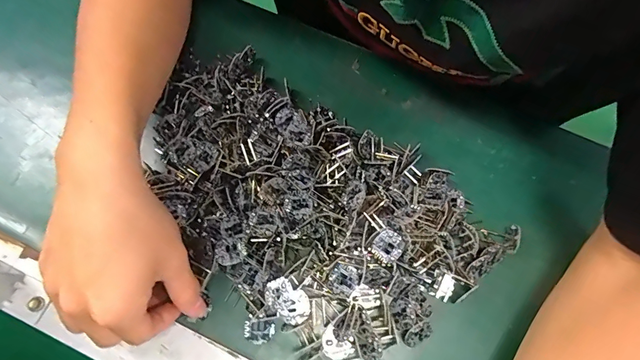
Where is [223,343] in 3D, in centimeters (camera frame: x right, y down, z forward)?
(-7.6, 12.9, 29.7)

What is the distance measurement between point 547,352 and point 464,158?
0.535 ft

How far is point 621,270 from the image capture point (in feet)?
0.82

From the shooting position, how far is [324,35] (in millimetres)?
374

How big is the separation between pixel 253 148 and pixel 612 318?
0.28 meters

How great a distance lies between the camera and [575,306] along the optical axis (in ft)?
0.86

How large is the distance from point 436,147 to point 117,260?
268 mm

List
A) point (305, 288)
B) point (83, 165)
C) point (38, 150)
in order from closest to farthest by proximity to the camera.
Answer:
point (83, 165) → point (305, 288) → point (38, 150)

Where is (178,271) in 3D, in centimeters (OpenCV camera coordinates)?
(-9.4, 6.1, 25.1)

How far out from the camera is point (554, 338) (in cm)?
25.9

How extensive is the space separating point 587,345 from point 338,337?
16.5cm

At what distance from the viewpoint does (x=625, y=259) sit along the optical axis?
0.25 metres

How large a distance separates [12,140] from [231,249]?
234mm

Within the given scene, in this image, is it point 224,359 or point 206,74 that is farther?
point 206,74

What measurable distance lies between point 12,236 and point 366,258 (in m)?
0.30

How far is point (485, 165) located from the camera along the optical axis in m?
0.34

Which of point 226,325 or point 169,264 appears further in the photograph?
point 226,325

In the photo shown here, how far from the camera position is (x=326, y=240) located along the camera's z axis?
0.30 metres

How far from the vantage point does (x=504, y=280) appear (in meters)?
0.32

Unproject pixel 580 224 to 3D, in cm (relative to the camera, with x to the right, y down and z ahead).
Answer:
(22.2, 3.8, 32.0)

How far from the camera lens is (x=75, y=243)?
21.8 cm

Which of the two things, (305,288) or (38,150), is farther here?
(38,150)

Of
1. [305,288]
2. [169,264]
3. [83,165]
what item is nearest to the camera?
[83,165]
